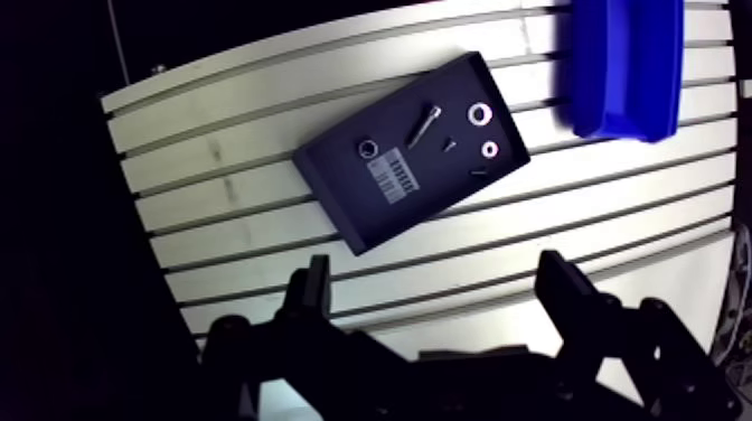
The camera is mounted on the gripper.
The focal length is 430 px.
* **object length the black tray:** 209 millimeters
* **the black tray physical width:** 128 millimeters
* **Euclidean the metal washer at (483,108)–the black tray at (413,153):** 87 millimeters
